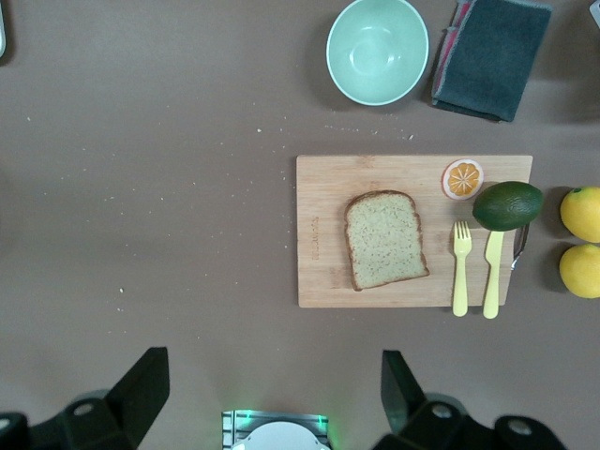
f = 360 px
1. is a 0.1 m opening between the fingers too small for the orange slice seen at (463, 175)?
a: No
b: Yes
a
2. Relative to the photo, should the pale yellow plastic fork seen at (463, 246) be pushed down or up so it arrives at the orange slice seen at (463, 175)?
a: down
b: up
b
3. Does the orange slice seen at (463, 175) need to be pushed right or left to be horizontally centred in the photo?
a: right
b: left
b
